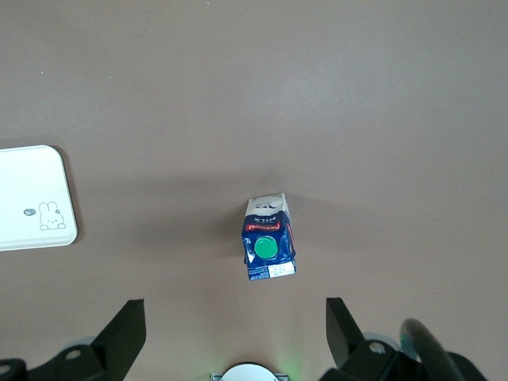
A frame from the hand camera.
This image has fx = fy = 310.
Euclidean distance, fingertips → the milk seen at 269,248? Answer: 0.28m
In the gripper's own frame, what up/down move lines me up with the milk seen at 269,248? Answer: down by 0.05m
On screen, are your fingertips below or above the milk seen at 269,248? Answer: below
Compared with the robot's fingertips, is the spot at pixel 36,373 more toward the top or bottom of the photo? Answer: bottom
